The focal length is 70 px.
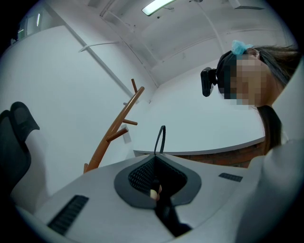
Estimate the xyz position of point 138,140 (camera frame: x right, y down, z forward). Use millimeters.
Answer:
(-152, 237, 792)

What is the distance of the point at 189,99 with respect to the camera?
2.380ft

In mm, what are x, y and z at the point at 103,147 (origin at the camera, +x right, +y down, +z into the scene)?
(-163, 91, 206)

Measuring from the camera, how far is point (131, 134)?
799 mm

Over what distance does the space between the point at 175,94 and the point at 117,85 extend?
2.829ft

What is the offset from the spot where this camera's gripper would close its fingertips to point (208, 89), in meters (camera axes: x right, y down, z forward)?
(0.173, -0.155, 0.075)

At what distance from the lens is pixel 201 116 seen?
516 millimetres

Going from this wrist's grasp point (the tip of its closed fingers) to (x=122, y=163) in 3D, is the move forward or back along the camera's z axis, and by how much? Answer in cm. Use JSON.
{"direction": "back", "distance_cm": 3.4}

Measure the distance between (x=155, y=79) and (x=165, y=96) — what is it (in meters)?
0.89

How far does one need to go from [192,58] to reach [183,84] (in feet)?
2.74

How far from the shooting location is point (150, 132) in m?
0.77

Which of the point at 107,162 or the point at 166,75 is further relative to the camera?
the point at 166,75

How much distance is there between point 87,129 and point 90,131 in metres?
0.03

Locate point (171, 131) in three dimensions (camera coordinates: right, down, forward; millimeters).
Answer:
(166, 94, 613)

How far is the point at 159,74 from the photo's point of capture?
162.6 cm

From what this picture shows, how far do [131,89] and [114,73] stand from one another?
36.2cm

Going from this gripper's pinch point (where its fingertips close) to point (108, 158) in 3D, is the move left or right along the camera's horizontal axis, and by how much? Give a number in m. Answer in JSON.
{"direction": "left", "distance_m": 0.473}

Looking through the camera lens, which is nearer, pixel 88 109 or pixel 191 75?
pixel 88 109

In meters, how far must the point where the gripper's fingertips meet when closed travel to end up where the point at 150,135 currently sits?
0.64

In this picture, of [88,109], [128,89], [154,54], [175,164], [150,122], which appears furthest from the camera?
[154,54]

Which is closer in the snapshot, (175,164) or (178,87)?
(175,164)

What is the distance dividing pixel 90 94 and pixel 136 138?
0.75 meters

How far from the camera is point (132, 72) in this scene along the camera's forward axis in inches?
46.19

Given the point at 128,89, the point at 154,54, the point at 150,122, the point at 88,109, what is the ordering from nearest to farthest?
the point at 88,109 < the point at 150,122 < the point at 128,89 < the point at 154,54

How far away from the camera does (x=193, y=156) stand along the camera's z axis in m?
0.48

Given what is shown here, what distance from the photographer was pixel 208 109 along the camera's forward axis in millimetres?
502

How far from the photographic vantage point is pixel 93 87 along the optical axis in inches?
25.95
